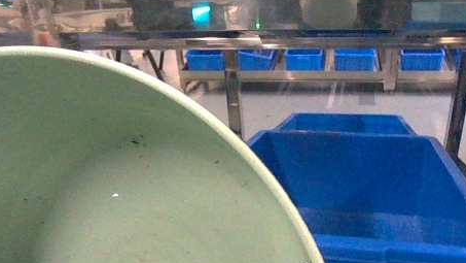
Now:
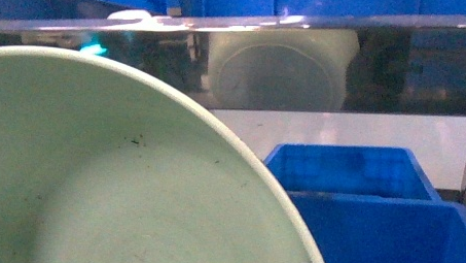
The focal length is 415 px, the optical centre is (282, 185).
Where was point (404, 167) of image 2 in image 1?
[396, 128]
